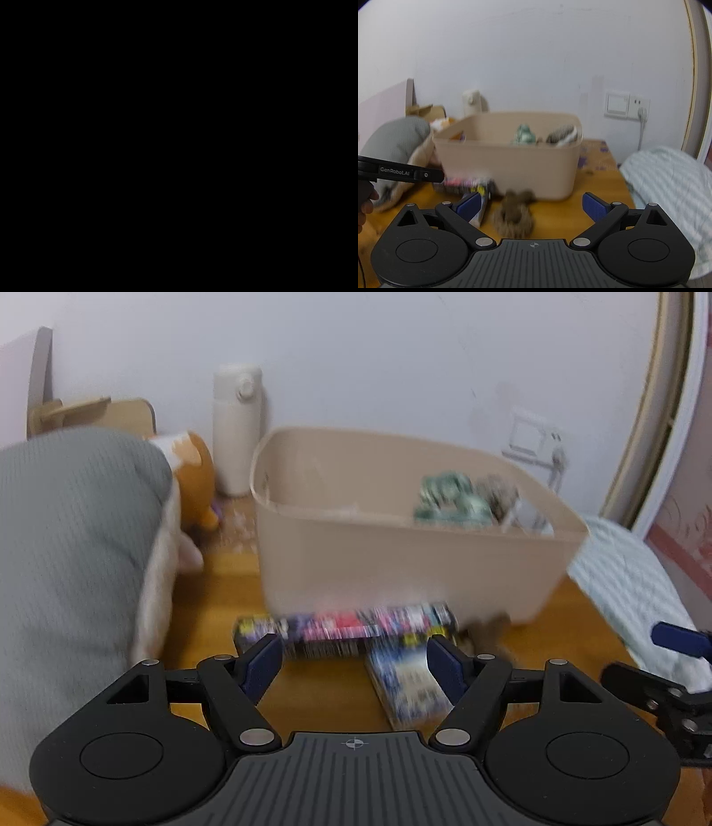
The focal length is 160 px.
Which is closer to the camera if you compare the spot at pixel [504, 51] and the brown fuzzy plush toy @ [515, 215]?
the brown fuzzy plush toy @ [515, 215]
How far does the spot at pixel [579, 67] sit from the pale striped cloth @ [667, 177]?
40.5 cm
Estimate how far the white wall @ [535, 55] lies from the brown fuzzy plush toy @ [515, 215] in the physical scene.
46.3 cm
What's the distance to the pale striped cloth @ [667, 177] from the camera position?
29.8 cm
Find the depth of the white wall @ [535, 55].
45.8 cm
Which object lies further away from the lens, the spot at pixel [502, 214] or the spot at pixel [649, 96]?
the spot at pixel [649, 96]
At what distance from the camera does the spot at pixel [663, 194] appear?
27.7 cm
